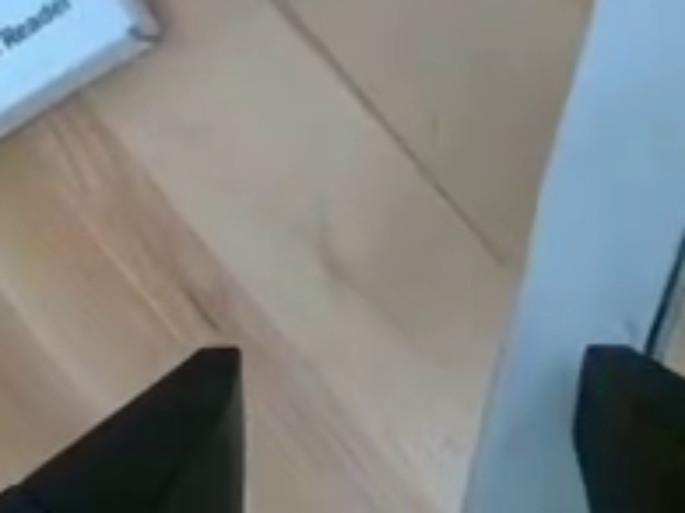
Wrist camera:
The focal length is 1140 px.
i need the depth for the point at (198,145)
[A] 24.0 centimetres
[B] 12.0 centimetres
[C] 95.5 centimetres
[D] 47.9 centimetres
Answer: A
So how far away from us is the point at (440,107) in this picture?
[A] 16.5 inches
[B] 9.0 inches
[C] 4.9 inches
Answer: B
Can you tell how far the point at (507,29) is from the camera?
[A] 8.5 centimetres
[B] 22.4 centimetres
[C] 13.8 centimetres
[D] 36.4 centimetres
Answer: B
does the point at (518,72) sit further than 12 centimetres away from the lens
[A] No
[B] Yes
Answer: B
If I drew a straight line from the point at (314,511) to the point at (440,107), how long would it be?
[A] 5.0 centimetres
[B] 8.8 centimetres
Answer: B
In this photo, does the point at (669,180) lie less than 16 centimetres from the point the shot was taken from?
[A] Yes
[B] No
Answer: A
